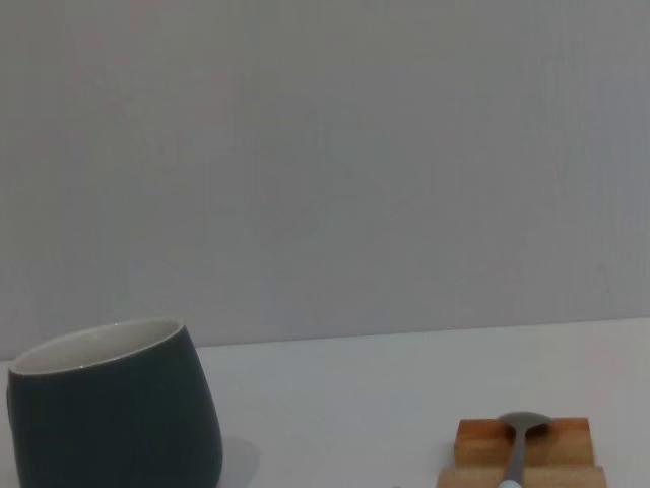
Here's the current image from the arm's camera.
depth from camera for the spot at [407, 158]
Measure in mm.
Around 501 mm
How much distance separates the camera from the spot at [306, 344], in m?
Around 0.54 m
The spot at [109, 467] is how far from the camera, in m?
Around 0.27 m
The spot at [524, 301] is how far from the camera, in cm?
Around 51 cm
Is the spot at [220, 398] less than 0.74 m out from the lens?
Yes
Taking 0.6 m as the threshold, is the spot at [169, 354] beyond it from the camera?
No
